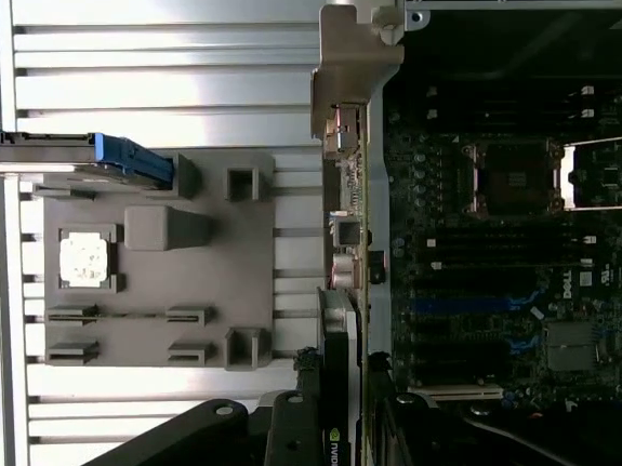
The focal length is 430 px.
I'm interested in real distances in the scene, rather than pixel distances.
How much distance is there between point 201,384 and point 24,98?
0.33m

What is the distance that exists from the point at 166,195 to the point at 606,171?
0.41 meters

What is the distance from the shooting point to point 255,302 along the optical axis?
16.08 inches

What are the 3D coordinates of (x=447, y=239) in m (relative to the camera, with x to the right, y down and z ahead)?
(0.126, 0.006, 0.393)

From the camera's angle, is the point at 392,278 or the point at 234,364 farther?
the point at 392,278

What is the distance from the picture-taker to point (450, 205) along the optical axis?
0.39 m

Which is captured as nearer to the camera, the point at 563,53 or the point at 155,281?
the point at 563,53

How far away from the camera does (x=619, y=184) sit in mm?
395

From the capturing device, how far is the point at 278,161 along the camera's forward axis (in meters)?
0.41

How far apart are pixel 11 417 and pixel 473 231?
48.1cm

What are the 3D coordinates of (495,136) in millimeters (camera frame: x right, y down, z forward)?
(172, -90, 394)

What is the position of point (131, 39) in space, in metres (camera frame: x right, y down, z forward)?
(-0.172, -0.186, 0.413)

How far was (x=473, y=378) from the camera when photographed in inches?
15.55

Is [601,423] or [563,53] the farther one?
[601,423]

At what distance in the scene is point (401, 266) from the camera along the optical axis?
395 mm

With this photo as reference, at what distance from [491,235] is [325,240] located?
0.15 m

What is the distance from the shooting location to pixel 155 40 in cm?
41.2

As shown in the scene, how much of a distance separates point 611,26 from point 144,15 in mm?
393

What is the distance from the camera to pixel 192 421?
0.09 meters

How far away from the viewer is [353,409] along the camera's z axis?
0.441 ft

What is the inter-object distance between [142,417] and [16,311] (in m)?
0.16
